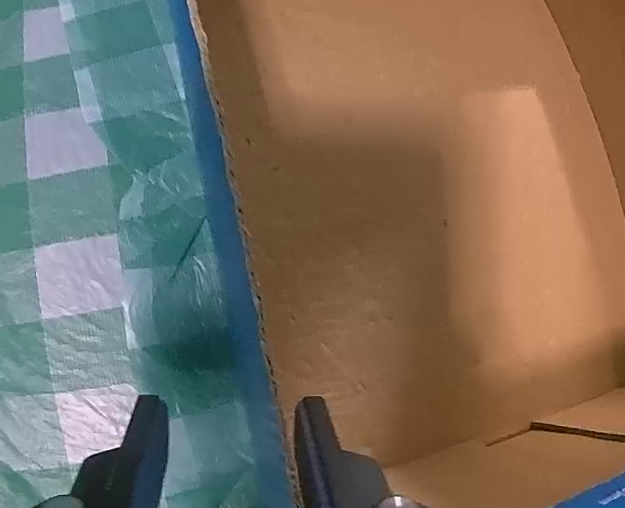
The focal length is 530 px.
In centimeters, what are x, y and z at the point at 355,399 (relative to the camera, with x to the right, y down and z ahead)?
(1.8, 5.7, 20.4)

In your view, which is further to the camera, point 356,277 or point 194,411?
point 356,277

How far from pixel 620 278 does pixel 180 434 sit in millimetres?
230

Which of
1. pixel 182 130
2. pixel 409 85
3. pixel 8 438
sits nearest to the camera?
pixel 8 438

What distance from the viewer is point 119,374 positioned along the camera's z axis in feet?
0.616

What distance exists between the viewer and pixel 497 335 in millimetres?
222

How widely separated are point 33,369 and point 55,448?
1.30 inches

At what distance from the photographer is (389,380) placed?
208 millimetres

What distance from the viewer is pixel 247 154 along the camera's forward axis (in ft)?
0.700

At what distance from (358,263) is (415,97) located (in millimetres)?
85

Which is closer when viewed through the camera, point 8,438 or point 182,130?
point 8,438

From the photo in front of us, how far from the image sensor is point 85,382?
0.184 meters

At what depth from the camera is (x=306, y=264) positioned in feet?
0.688

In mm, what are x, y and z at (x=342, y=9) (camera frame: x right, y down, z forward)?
(18, -119, 237)

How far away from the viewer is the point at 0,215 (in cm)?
18.8

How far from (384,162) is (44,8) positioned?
177 mm

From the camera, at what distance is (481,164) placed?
237 millimetres
